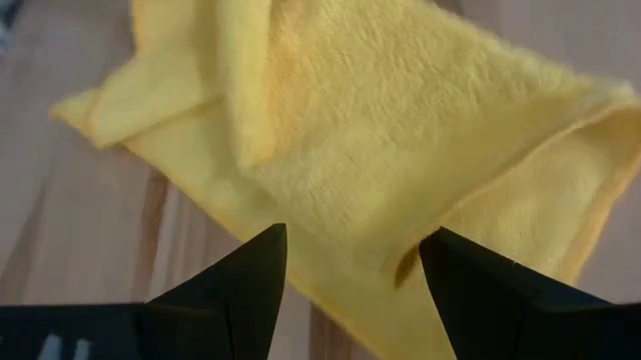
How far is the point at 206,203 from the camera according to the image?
16.7cm

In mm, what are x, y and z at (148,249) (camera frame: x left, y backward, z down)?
(98, -176, 37)

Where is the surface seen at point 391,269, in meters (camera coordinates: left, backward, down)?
(-0.025, -0.125, 0.034)

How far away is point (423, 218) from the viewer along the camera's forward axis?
126 mm

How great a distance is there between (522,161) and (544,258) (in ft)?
0.115

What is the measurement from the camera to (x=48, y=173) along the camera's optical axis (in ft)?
0.748

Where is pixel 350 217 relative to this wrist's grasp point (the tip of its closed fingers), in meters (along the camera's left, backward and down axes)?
(0.001, -0.026, -0.003)

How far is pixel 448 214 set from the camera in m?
0.122

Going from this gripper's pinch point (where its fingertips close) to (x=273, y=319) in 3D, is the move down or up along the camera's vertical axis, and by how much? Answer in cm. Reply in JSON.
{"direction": "down", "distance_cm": 1.9}

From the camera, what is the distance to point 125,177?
7.89 inches

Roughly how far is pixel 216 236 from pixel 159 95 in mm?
90

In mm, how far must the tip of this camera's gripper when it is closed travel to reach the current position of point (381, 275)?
28

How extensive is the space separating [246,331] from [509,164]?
0.106m

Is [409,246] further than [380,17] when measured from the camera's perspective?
No

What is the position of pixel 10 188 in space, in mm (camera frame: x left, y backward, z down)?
(234, -237, 5)

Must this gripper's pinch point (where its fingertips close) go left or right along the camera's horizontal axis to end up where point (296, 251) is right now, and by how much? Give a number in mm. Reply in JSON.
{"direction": "left", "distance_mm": 24}

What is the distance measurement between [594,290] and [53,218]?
289 millimetres

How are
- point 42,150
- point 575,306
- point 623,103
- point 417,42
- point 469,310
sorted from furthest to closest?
point 42,150 → point 417,42 → point 623,103 → point 469,310 → point 575,306

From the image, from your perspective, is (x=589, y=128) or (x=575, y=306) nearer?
(x=575, y=306)

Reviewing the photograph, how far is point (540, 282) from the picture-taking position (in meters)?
0.065

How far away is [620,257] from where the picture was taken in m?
0.109

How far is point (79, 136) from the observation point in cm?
23.0

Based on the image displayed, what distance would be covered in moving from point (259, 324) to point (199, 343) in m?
0.030

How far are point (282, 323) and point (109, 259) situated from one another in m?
0.115

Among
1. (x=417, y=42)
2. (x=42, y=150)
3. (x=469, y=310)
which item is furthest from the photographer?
(x=42, y=150)

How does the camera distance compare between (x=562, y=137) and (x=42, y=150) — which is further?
(x=42, y=150)

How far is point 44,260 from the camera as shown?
200 mm
